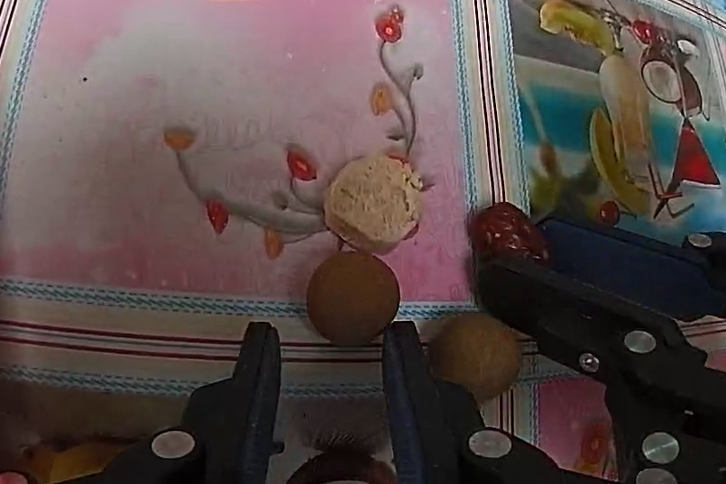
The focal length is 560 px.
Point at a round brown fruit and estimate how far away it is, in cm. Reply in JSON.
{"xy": [353, 296], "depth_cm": 12.8}
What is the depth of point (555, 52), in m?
0.179
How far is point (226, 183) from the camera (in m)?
0.135
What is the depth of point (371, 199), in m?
0.131
